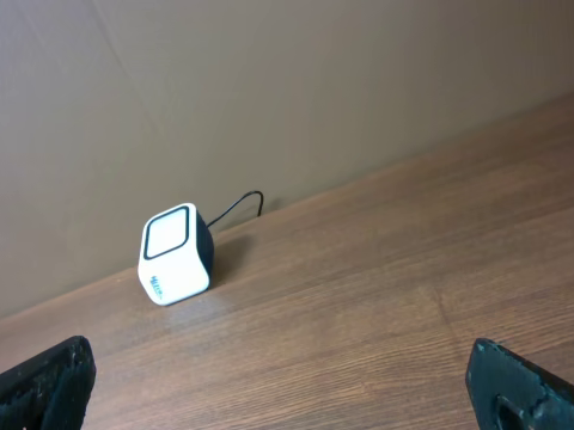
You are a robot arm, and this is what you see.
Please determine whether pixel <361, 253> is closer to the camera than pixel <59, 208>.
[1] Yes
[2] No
1
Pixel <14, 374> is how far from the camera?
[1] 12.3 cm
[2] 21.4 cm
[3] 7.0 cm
3
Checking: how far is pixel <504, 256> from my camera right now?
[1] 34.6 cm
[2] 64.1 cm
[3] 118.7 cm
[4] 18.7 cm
1
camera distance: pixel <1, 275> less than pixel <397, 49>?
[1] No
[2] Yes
1
